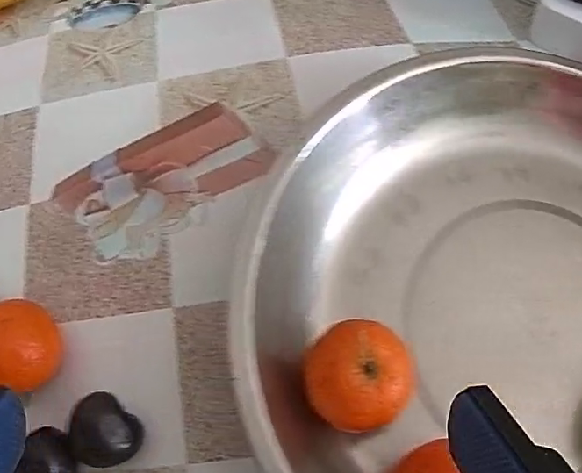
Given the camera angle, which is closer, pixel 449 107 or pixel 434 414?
pixel 434 414

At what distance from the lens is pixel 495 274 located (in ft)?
0.679

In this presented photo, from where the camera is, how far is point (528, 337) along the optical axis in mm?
194

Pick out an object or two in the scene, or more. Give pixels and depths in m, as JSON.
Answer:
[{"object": "orange", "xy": [16, 344], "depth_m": 0.171}]

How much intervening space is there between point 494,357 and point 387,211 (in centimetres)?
7.3

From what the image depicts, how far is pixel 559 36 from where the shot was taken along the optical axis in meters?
0.257

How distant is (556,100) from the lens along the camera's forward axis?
22.3cm

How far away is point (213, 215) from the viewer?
0.224 meters

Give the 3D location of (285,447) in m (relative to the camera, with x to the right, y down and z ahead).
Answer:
(-0.001, 0.063, 0.152)

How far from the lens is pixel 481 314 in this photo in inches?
7.85

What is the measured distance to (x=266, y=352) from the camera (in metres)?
0.169

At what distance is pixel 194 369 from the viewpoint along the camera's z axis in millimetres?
193

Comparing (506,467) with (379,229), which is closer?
(506,467)

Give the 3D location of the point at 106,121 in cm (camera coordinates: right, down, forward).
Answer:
(-9.0, -5.7, 25.0)

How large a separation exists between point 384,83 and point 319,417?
5.18 inches

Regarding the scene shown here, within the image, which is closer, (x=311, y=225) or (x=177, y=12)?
(x=311, y=225)

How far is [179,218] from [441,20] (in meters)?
0.183

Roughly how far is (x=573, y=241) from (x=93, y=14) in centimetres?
28.9
